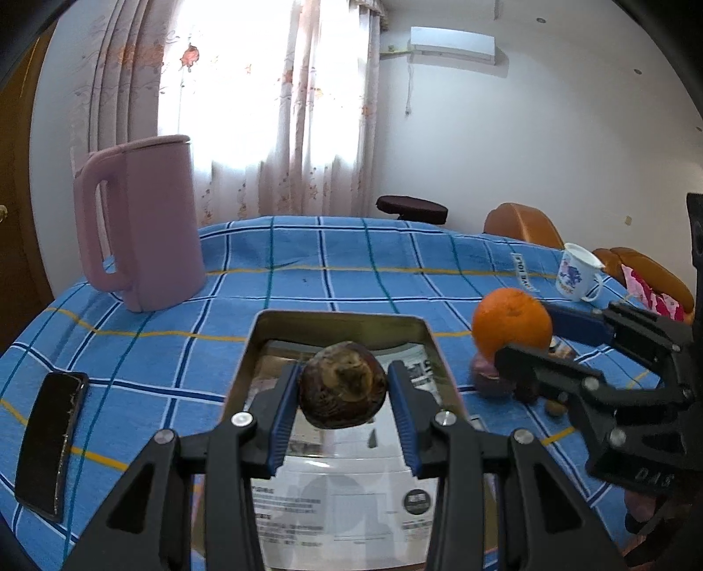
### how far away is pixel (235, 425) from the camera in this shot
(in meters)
0.071 m

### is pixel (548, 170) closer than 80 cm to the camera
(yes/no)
no

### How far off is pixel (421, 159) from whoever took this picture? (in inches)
87.5 in

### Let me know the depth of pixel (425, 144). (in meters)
2.135 m

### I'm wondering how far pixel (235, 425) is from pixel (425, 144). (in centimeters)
267.8 cm

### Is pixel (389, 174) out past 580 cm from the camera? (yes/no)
no

